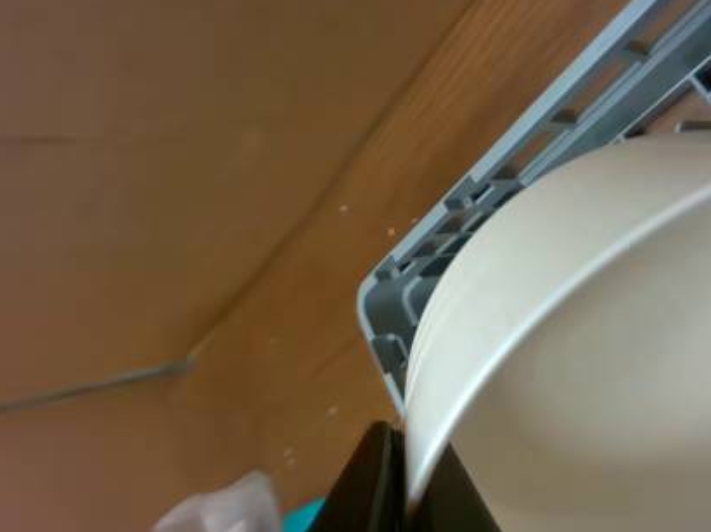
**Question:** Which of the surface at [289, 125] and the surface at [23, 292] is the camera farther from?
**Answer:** surface at [23, 292]

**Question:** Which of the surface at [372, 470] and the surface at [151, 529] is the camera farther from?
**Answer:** surface at [151, 529]

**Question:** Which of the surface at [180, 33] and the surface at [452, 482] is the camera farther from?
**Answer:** surface at [180, 33]

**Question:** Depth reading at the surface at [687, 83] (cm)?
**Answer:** 29.9

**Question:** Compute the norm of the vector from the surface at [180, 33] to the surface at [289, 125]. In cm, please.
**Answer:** 15.2

